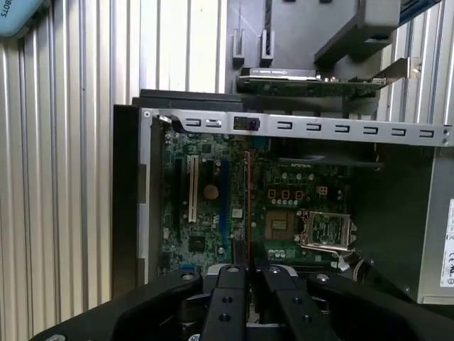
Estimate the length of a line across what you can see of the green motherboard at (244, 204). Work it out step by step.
Real span ≈ 25.0 cm
Endpoints: (163, 202), (348, 208)
Span in pixels = √((348 - 163)² + (208 - 202)²) = 185 px
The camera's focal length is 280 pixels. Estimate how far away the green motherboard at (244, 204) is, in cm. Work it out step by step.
Distance = focal length · real span / span in pixels = 280 · 25.0 / 185 = 37.8 cm
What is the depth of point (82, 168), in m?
0.38
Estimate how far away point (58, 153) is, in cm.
37.8
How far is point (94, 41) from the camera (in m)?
0.36
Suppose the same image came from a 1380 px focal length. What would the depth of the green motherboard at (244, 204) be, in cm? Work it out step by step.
Distance = focal length · real span / span in pixels = 1380 · 25.0 / 185 = 186.5 cm
